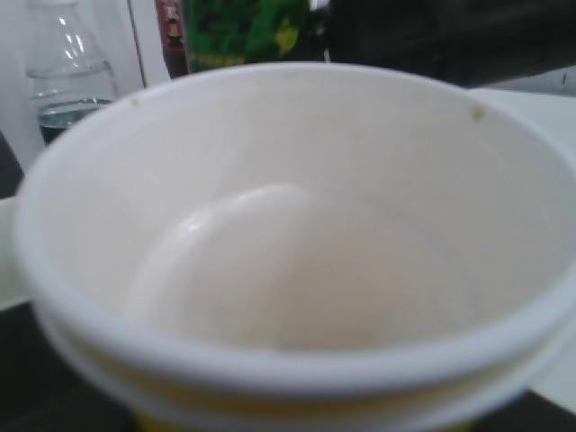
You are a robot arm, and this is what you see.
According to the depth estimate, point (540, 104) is 51.4cm from the camera.
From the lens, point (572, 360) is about 20.1cm away.
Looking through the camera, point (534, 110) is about 50.0cm away.
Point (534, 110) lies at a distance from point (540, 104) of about 2.2cm.
